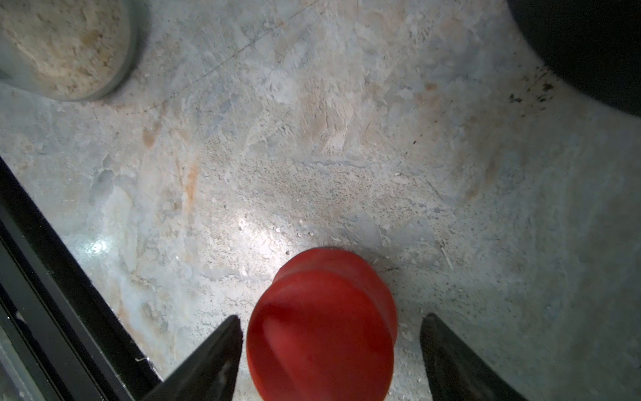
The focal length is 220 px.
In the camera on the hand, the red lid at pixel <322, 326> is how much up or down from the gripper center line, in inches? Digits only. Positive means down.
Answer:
-0.4
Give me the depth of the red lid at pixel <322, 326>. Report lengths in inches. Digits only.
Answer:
3.3
